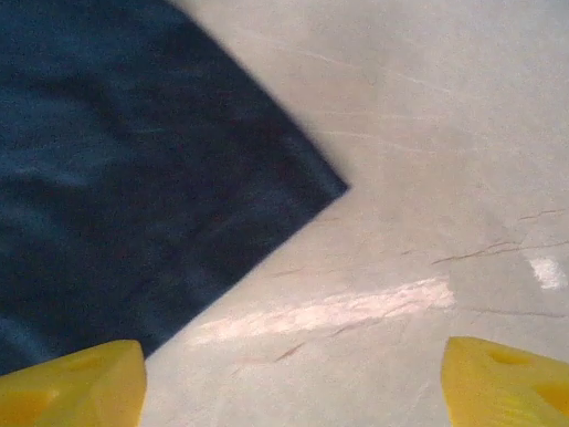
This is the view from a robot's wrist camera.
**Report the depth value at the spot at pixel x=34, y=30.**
12.4 cm.

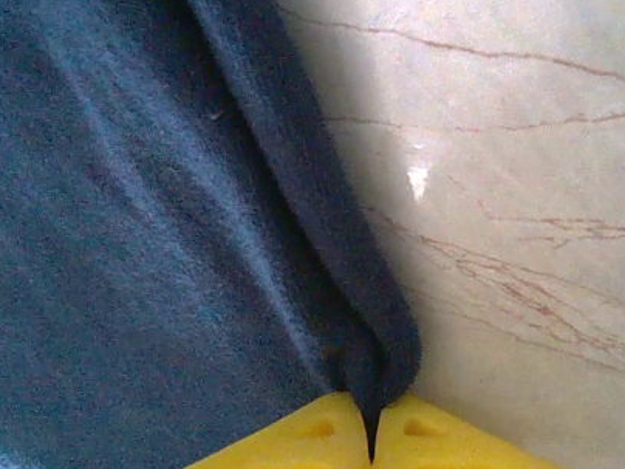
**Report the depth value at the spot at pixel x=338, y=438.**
7.8 cm.

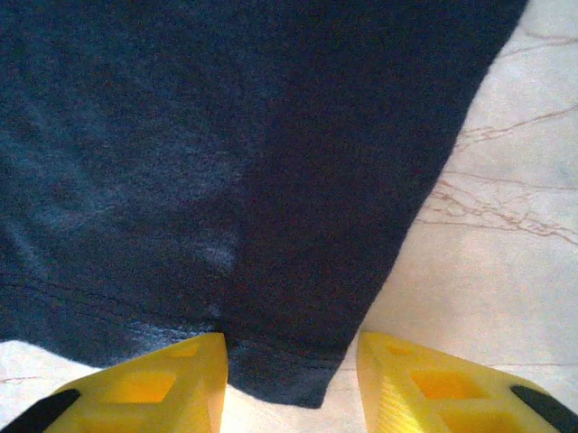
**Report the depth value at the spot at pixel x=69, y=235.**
8.5 cm.

